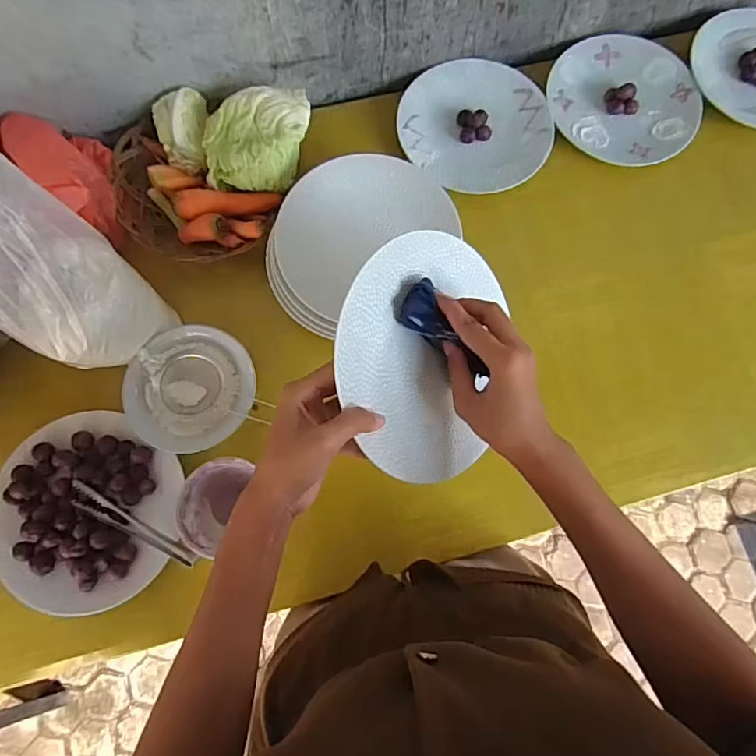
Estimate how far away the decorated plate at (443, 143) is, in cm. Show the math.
Opposite edges: (396, 127), (555, 127)
Actual size ~ 21.0 cm
Size in pixels = 555 - 396 = 159 px
Focal length ~ 520 px
Distance = focal length * actual size / size in pixels = 520 * 21.0 / 159 = 68.7 cm
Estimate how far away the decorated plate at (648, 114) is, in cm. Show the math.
Opposite edges: (547, 100), (703, 100)
Actual size ~ 21.1 cm
Size in pixels = 703 - 547 = 156 px
Distance = focal length * actual size / size in pixels = 520 * 21.1 / 156 = 70.3 cm
